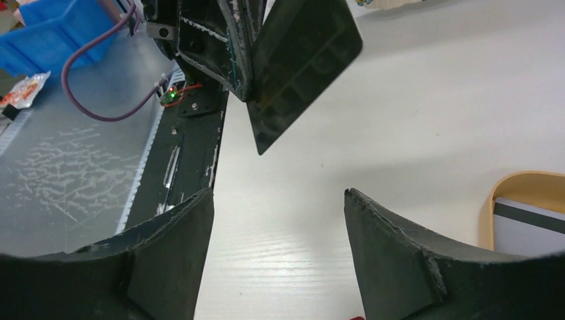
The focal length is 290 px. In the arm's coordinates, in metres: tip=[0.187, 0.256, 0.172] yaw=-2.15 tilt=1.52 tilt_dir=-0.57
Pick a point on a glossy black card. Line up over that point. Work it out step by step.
Glossy black card: pixel (308, 43)
Where the gripper would land: (319, 275)
Offset right in the image ≈ 0.028 m, ignoring height (the point only appears left of the landing spot because of the viewpoint)
Offset up in the image ≈ 0.023 m
Image right, in the arm's axes = (cos(yaw), sin(yaw)) = (cos(-2.15), sin(-2.15)) = (-0.547, -0.837)
Image up, in the arm's axes = (-sin(yaw), cos(yaw)) = (0.837, -0.547)
Move = offset right · image right + offset up · image up = 0.028 · (-0.547, -0.837) + 0.023 · (0.837, -0.547) = (0.004, -0.036) m
Target = tip + move = (0.187, 0.256) + (0.004, -0.036) = (0.191, 0.220) m
Distance to move = √(0.004² + (-0.036)²) = 0.036 m
Already lined up (within 0.02 m)? 0.036 ≥ 0.02, so no
